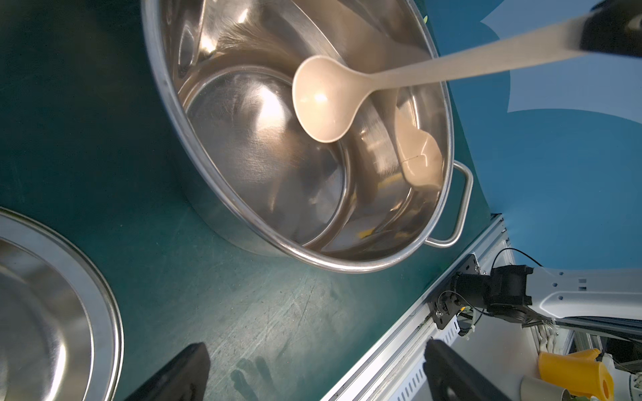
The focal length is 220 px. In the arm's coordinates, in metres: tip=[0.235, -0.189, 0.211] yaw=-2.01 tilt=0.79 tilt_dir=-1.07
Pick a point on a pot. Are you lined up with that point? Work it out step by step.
Pot: pixel (324, 204)
Spot straight below the gripper: (230, 281)
Offset right in the picture: about 0.128 m
Offset up in the picture: about 0.097 m
Picture right, in the arm's axes = (cos(yaw), sin(yaw)) = (cos(-2.01), sin(-2.01)) = (-0.425, -0.905)
Picture up, in the arm's axes = (-sin(yaw), cos(yaw)) = (0.905, -0.425)
Move = offset right * picture right + offset up * picture up = 0.128 * (-0.425, -0.905) + 0.097 * (0.905, -0.425) = (0.033, -0.157) m
New position = tip + move = (0.235, -0.189) + (0.033, -0.157) = (0.268, -0.346) m
Length of the move = sqrt(0.033^2 + (-0.157)^2) = 0.160 m
Lined up (within 0.02 m)? 0.160 >= 0.02, so no
